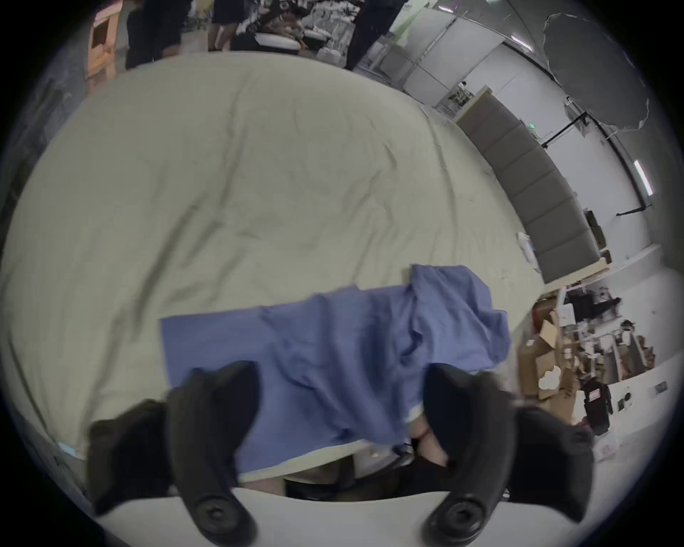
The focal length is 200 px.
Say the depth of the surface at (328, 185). about 0.275 meters
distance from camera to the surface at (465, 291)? about 0.287 meters
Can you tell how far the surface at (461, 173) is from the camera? about 0.554 meters
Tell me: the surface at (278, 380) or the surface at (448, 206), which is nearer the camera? the surface at (278, 380)
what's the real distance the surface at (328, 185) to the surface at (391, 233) about 0.117 meters
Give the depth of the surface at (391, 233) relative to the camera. about 0.292 meters
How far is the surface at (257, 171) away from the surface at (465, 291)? about 0.358 meters
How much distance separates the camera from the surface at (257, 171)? about 0.234 meters
